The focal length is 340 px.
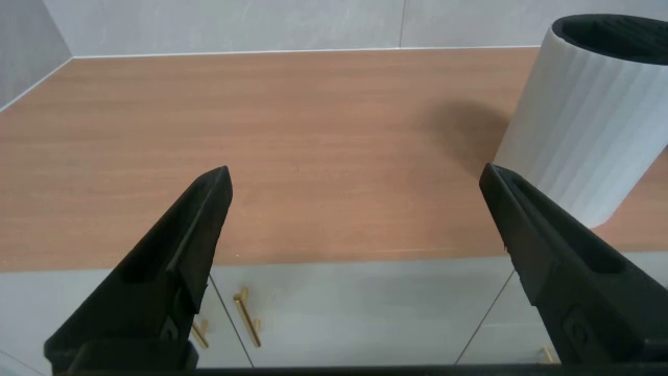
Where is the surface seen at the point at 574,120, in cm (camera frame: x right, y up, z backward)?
(23.9, 7.1, -33.3)

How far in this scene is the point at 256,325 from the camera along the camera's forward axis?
0.512m

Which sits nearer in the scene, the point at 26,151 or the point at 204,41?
the point at 26,151

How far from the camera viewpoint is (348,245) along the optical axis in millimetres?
393

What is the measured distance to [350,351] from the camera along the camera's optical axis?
63.7 cm

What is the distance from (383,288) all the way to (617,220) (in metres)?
0.305

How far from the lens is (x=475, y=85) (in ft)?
2.245

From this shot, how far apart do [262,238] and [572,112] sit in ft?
1.159

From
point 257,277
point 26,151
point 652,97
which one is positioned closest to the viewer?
point 652,97

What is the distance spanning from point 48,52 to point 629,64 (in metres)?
0.989

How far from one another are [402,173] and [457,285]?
0.171m

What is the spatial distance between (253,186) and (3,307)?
0.345 metres

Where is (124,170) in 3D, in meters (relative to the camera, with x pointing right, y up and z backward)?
(-0.305, 0.031, -0.491)

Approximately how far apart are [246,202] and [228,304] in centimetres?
14.1

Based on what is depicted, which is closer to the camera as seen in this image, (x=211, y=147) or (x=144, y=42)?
(x=211, y=147)

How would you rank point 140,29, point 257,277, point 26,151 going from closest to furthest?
point 257,277
point 26,151
point 140,29

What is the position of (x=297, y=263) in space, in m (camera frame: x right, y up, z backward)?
(-0.040, -0.081, -0.382)

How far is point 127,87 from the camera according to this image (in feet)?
2.246

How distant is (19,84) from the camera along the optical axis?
654 mm

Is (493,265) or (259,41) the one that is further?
(259,41)

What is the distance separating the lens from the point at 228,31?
0.771 metres

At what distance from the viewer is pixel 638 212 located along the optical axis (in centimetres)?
43.0

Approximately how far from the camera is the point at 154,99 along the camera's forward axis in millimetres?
644
